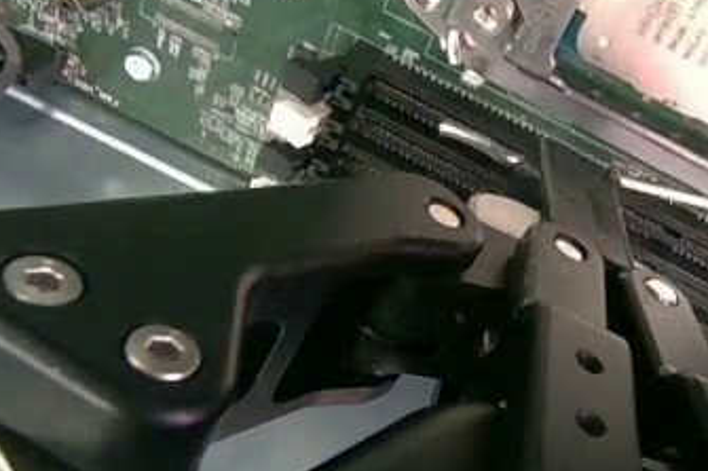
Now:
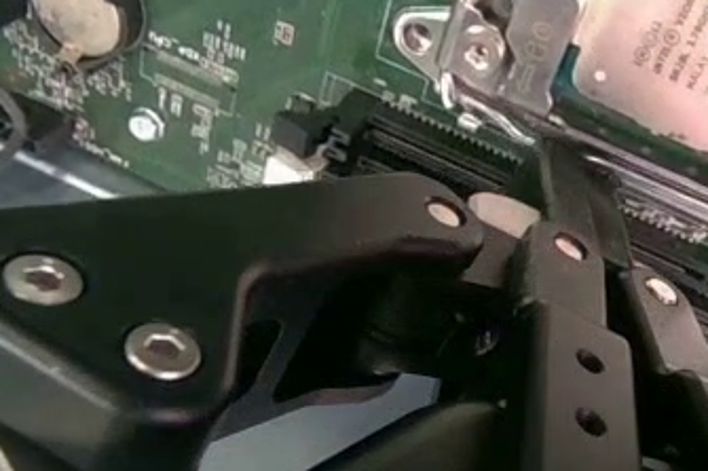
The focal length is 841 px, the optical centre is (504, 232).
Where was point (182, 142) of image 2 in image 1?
[178, 84]
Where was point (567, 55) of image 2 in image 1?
[573, 21]
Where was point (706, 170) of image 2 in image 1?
[692, 135]
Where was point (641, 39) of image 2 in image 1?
[645, 9]
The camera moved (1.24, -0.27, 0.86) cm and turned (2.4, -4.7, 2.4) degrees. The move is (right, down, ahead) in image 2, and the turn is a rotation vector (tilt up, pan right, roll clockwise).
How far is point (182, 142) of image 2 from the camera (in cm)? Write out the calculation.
In image 1: (178, 84)
Lens distortion: small
With the camera's turn undone = (178, 84) rotated by (-2.4, 4.7, -2.4) degrees = (252, 136)
Shift in x = 252 − 182 = 70 px
Pixels from centre = 252 − 504 = -252 px
Depth = (focal length × move right − pixels from centre × move ahead) ÷ shift = (841 × 1.24 − (-252) × 0.86) ÷ 70 = (1042.84 − (-216.72)) ÷ 70 = 1259.56 ÷ 70 = 18.0 cm
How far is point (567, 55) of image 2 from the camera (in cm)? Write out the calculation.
In image 1: (573, 21)
Lens distortion: small
With the camera's turn undone = (573, 21) rotated by (-2.4, 4.7, -2.4) degrees = (634, 52)
Shift in x = 634 − 567 = 67 px
Pixels from centre = 634 − 504 = 130 px
Depth = (focal length × move right − pixels from centre × move ahead) ÷ shift = (841 × 1.24 − 130 × 0.86) ÷ 67 = (1042.84 − 111.8) ÷ 67 = 931.04 ÷ 67 = 13.9 cm
